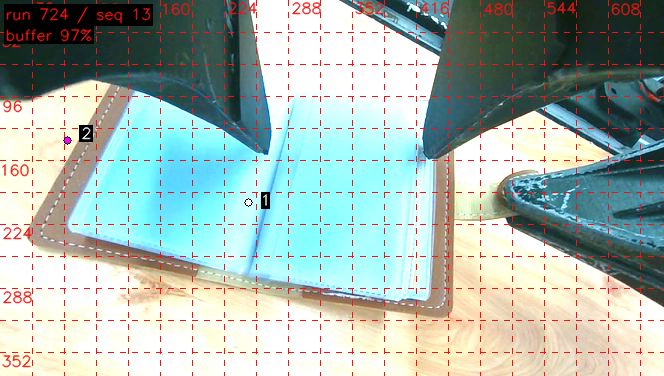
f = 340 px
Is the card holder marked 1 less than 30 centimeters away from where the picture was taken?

yep

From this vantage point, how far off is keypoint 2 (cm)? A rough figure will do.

13 centimeters

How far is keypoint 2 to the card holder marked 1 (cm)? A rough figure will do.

8 centimeters

